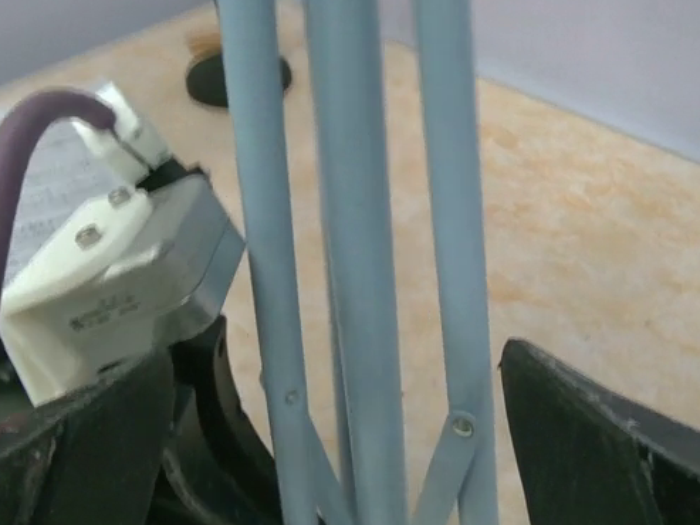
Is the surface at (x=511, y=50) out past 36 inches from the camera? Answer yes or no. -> no
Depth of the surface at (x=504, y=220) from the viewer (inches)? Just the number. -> 19.6
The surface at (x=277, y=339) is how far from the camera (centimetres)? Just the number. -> 18.1
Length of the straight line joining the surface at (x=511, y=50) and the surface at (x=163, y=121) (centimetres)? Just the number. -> 37.1
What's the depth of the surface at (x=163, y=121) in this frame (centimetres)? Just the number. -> 61.3
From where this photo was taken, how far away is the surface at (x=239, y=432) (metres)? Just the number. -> 0.213
